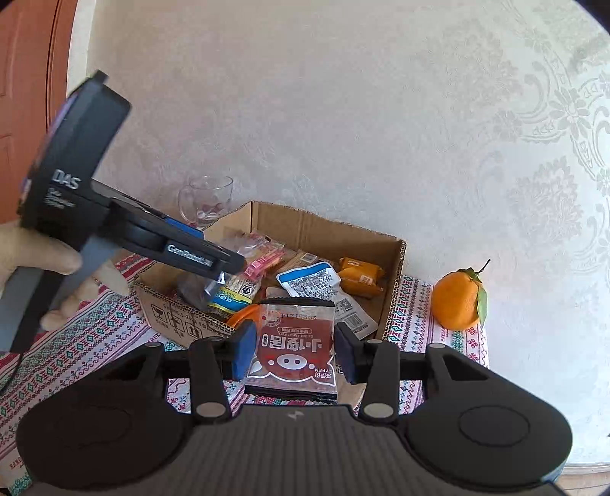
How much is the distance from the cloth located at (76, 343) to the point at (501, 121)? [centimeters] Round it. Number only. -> 62
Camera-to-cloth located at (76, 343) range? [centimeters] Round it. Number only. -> 26
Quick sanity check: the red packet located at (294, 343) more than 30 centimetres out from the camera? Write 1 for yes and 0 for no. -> 0
